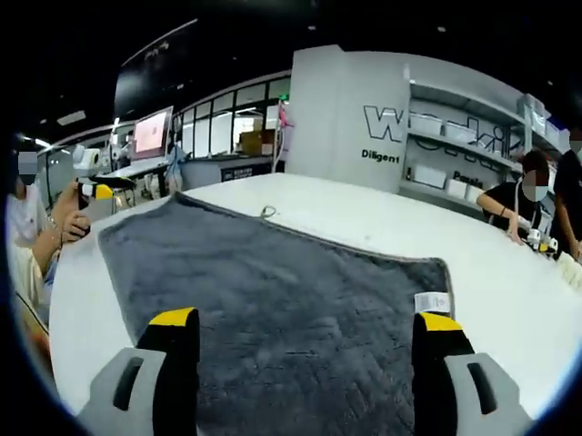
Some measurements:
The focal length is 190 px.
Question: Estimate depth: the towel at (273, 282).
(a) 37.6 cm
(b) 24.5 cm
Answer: (b)

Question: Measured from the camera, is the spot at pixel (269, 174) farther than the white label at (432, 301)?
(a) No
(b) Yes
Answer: (b)

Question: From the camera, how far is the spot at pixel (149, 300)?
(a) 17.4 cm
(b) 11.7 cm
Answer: (a)

